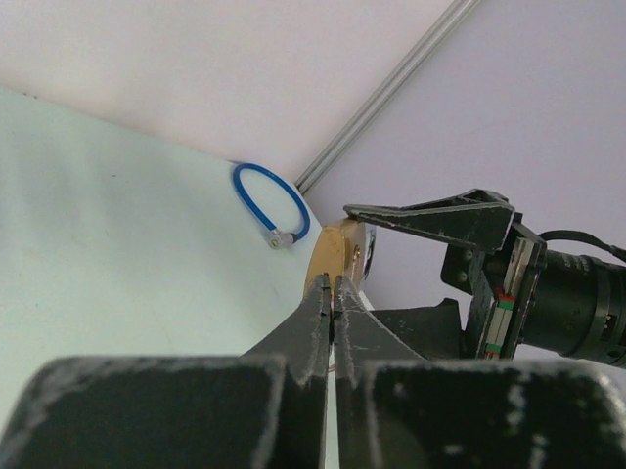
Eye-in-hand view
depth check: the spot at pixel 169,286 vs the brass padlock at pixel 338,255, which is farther spot at pixel 169,286
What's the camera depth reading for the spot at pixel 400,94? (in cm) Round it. 88
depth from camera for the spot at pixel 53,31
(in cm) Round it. 54
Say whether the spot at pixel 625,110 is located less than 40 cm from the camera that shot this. Nope.
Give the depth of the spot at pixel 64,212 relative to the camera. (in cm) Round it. 47
